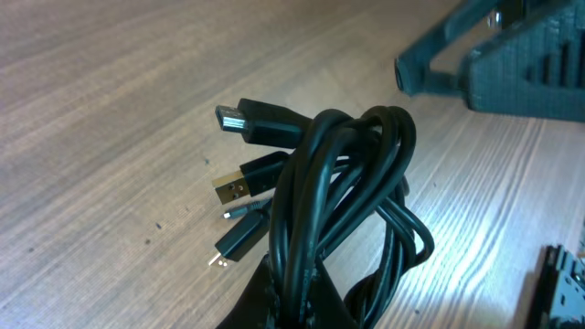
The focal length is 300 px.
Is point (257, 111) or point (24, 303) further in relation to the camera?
point (24, 303)

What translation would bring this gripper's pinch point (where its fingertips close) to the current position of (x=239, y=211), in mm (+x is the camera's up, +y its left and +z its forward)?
(-15, 55, 219)

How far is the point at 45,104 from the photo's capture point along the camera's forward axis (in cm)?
28.4

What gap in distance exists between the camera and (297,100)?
1.282 ft

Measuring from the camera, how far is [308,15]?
452 millimetres

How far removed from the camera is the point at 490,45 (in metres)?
0.087

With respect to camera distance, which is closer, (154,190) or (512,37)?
(512,37)

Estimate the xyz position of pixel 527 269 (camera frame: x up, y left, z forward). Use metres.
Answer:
(-0.155, -0.350, 0.437)

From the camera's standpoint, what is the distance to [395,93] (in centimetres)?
46.0

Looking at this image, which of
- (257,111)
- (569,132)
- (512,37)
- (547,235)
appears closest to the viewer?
(512,37)

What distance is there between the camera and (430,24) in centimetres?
55.9

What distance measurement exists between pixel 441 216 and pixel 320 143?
386mm

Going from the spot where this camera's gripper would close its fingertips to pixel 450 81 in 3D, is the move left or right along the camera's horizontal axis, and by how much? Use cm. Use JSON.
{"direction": "right", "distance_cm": 6.9}

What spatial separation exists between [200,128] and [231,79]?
0.079 meters

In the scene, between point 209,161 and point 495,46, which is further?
point 209,161

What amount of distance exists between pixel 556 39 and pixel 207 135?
301 mm

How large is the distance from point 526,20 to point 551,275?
506mm

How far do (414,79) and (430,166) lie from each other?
33.9 cm

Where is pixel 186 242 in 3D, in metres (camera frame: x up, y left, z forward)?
(-0.075, 0.103, 0.287)

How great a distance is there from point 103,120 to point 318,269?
12.00 inches

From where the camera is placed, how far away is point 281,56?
0.406 m

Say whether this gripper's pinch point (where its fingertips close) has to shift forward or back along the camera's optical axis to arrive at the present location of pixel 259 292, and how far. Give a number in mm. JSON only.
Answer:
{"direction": "back", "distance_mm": 27}

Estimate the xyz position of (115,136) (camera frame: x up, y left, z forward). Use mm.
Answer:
(29, 179, 297)

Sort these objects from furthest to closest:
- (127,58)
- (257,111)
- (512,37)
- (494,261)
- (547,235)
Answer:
(547,235), (494,261), (127,58), (257,111), (512,37)

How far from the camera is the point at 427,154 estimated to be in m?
0.440

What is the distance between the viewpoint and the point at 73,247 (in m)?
0.255

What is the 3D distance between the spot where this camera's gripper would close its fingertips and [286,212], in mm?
24
